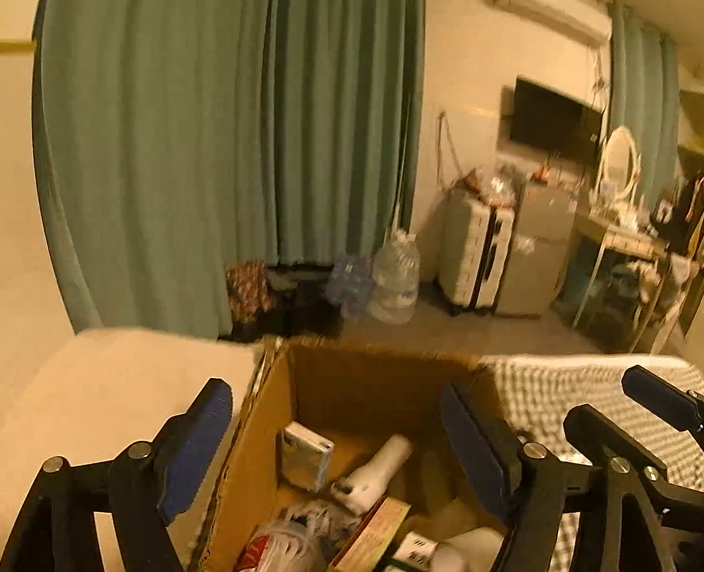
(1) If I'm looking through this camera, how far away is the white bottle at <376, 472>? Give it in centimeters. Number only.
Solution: 29.9
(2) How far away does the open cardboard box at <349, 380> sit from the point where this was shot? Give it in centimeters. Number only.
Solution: 35.5
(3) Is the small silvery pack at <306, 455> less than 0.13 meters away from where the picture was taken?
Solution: no
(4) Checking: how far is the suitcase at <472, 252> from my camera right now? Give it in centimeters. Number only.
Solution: 163.1
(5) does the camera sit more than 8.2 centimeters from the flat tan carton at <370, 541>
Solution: yes
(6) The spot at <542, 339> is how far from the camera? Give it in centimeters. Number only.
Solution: 163.6
